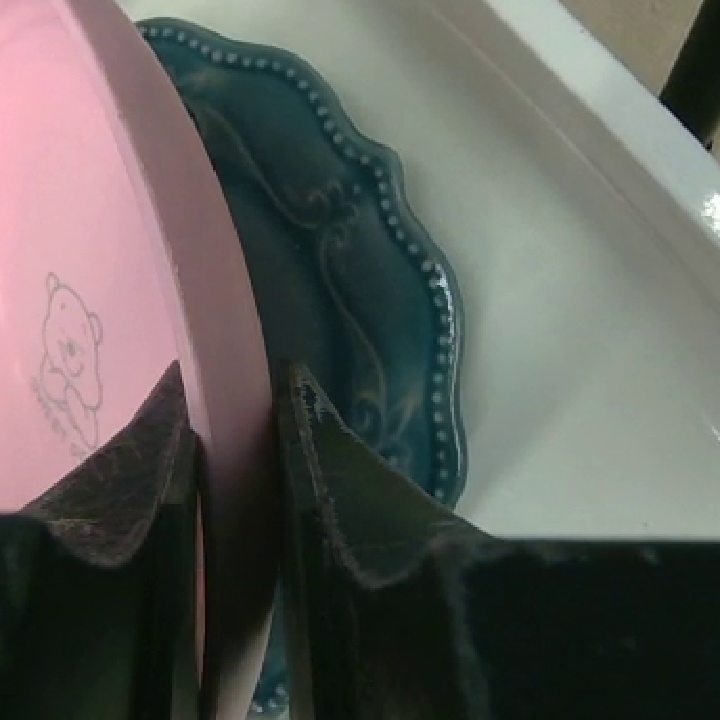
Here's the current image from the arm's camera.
### Where would you grab the white tub at pixel (670,379), its right or left side, to pull it out toward the nearest side edge of the image?
[A] right
[B] left
[A] right

### Would rotating the camera to the right push the pink plate at pixel (53,248) further from the centre of view?
[A] no
[B] yes
[B] yes

